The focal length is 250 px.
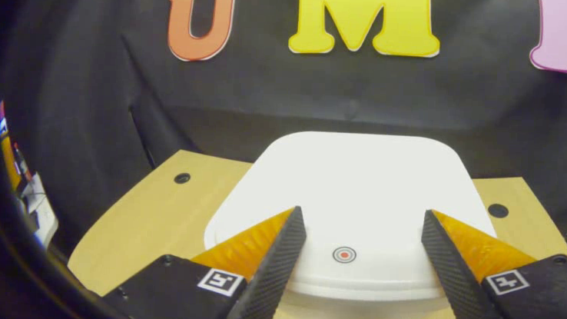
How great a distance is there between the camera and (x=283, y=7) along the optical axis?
1.566ft

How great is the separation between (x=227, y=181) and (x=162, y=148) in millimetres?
456

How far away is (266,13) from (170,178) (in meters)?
0.575

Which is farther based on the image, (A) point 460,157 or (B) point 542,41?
(A) point 460,157

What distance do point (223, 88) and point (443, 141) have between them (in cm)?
59.7

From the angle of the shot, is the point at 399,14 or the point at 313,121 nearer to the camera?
the point at 399,14

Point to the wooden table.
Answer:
(139, 221)

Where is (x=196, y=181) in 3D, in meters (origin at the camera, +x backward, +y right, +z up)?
(-0.669, -0.254, -0.078)

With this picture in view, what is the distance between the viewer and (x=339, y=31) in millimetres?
453

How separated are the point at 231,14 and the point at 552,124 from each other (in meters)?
0.903

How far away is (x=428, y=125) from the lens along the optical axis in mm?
468

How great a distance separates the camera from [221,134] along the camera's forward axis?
0.741 metres

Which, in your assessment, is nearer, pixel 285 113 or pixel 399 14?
pixel 399 14

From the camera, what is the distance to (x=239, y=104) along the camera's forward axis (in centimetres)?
65.6

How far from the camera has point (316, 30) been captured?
47.2 centimetres

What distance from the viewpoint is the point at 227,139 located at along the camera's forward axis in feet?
2.439

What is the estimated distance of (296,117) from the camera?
604mm

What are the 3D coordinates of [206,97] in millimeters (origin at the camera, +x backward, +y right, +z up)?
(-695, -243, 195)
